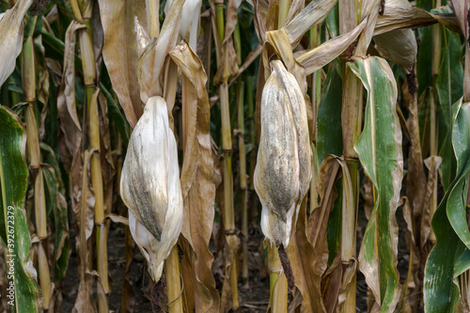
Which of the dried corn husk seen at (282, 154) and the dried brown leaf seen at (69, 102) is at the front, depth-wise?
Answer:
The dried corn husk.
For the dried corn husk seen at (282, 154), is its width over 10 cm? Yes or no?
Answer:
No.
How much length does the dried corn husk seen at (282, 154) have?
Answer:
23 cm.
